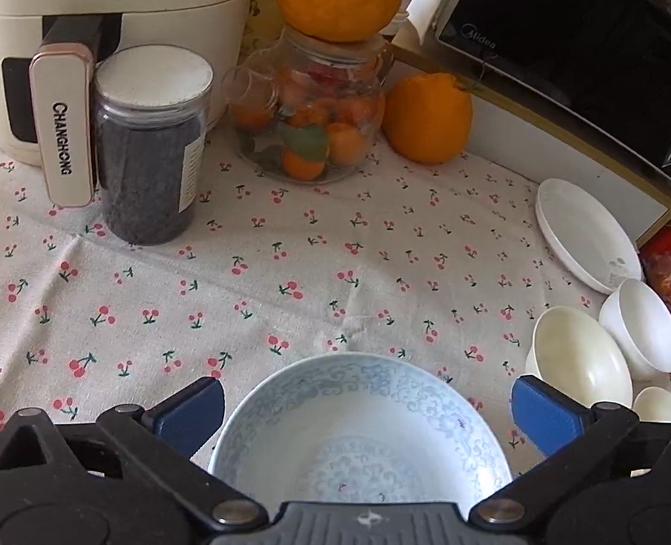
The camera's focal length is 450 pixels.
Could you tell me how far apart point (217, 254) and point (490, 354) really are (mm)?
229mm

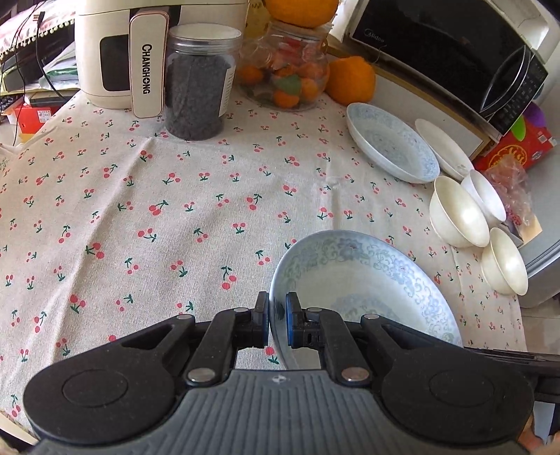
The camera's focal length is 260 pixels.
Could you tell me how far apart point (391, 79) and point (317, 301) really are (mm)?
507mm

